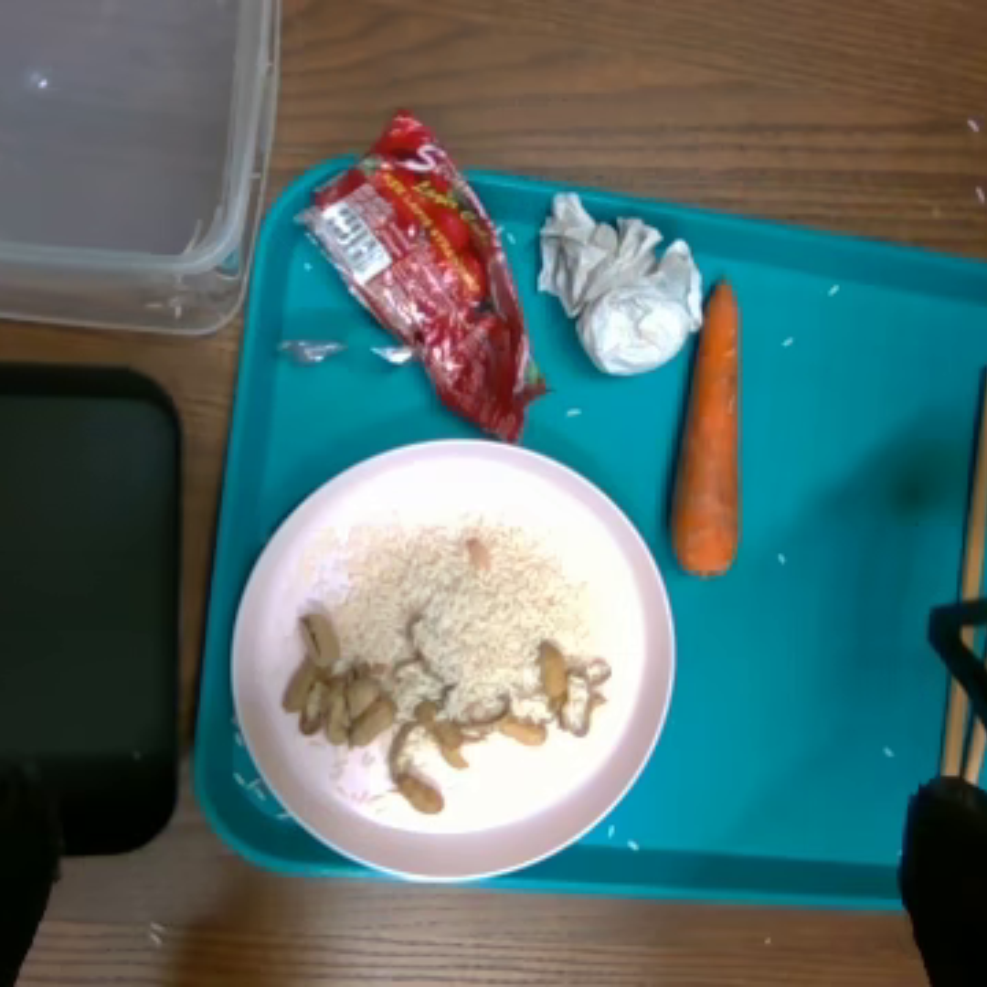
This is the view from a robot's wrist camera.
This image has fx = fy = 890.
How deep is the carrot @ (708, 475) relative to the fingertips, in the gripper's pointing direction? Approximately 0.277 metres.
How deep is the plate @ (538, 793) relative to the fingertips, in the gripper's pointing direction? Approximately 0.223 metres.
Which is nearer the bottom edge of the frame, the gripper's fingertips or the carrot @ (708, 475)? The gripper's fingertips are closer to the bottom edge than the carrot @ (708, 475).
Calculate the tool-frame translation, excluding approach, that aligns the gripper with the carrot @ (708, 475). The gripper should go 0.097 metres to the right and 0.088 metres down.
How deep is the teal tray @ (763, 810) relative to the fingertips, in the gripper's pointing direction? Approximately 0.238 metres.
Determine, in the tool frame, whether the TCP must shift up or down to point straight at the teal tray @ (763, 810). It's down.
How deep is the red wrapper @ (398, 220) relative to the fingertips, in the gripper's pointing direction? Approximately 0.308 metres.
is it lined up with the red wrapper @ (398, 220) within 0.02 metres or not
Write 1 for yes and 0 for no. 0
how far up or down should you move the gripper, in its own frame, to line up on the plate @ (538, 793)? The TCP, moving up or down in the gripper frame to center on the plate @ (538, 793), needs to go 0.217 metres down.
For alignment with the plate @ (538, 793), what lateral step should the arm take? About 0.025 metres to the right, I think.
